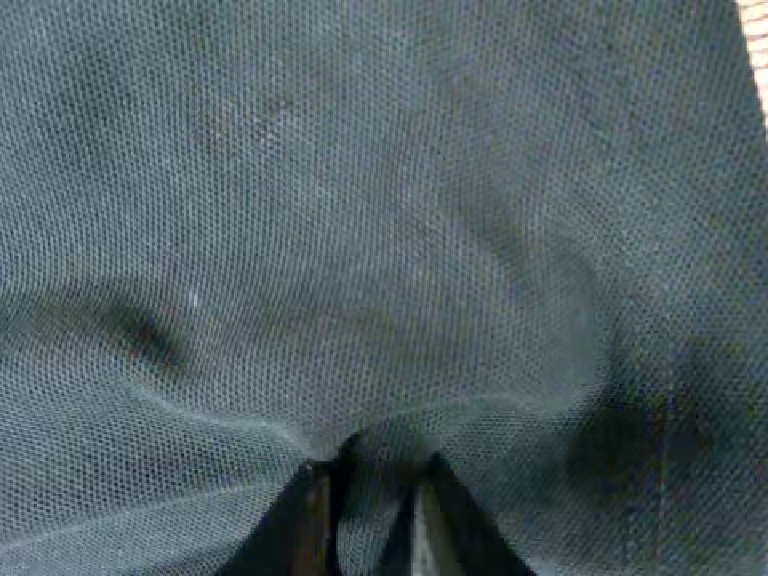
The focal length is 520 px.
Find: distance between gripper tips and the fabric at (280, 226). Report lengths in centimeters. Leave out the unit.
4.9

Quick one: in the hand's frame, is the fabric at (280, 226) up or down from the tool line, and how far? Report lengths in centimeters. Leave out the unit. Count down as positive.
-4.5

